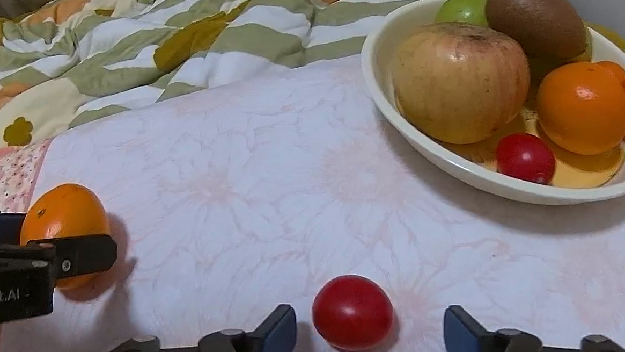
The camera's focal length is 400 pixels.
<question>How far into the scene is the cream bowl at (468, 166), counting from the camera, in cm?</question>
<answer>17.3</answer>
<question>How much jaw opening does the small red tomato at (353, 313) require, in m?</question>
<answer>0.031</answer>
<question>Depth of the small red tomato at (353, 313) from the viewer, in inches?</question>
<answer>5.9</answer>
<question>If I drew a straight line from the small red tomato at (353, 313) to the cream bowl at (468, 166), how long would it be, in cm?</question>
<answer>8.1</answer>
